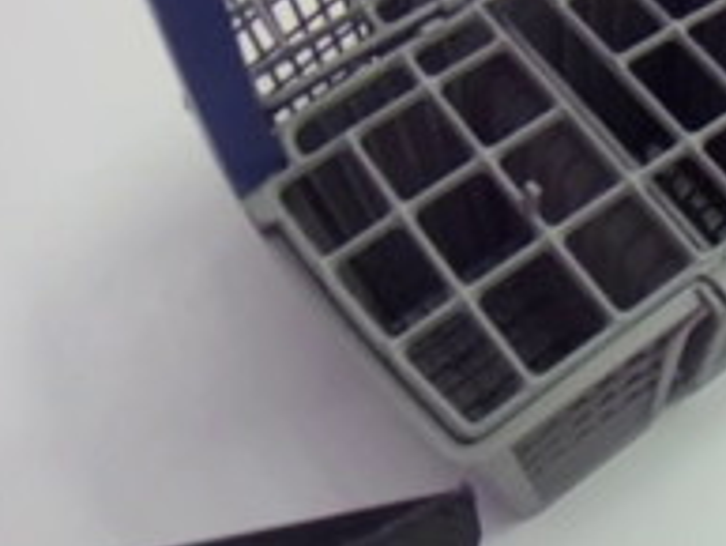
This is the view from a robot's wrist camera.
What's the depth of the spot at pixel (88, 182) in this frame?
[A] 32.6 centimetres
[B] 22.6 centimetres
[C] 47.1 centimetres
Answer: [A] 32.6 centimetres
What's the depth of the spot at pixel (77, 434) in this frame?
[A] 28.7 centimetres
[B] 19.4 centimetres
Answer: [A] 28.7 centimetres
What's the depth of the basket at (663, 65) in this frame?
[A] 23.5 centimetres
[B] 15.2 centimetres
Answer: [B] 15.2 centimetres
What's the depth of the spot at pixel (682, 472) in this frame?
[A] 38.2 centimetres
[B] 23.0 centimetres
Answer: [B] 23.0 centimetres
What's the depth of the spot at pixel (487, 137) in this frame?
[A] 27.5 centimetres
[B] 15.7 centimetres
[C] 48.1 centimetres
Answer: [B] 15.7 centimetres
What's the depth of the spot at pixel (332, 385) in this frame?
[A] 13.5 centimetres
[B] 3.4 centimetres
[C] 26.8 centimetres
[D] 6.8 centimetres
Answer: [C] 26.8 centimetres
